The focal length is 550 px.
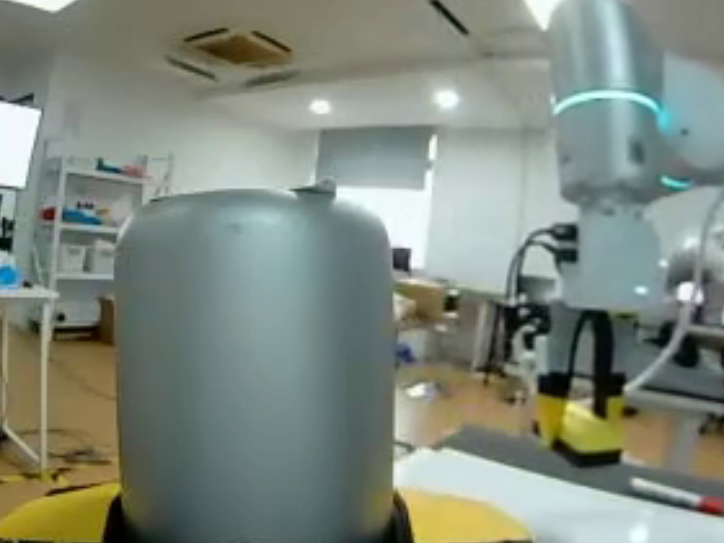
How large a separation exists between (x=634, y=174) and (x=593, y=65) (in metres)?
0.098

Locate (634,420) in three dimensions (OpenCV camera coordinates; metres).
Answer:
(2.078, 1.096, 3.643)

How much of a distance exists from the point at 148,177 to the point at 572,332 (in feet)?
16.347

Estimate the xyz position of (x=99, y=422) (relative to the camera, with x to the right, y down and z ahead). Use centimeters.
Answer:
(-131.2, 79.0, 248.5)

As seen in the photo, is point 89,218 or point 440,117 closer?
point 89,218

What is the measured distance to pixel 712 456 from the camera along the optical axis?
2810 mm

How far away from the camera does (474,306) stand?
16.467 ft

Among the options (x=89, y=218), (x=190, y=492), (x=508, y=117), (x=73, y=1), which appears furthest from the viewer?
(x=508, y=117)

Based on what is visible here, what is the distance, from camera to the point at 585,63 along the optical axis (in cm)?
42.1

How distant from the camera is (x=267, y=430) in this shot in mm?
77

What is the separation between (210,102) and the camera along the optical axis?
5284mm

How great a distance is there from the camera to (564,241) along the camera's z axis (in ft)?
1.421

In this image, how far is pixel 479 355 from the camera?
4.910 metres

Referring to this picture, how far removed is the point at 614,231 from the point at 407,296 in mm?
2439

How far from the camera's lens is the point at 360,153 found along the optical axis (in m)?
5.731

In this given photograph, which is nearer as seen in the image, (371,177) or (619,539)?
(619,539)

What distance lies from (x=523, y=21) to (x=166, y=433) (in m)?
3.724

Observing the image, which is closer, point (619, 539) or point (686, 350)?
point (619, 539)

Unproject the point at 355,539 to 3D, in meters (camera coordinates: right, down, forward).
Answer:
(0.000, 0.043, 0.082)

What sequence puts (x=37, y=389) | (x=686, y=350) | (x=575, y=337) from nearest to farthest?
(x=575, y=337)
(x=686, y=350)
(x=37, y=389)

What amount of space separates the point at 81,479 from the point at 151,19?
10.595ft

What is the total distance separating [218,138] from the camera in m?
5.394

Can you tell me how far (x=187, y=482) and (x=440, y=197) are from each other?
534.0cm
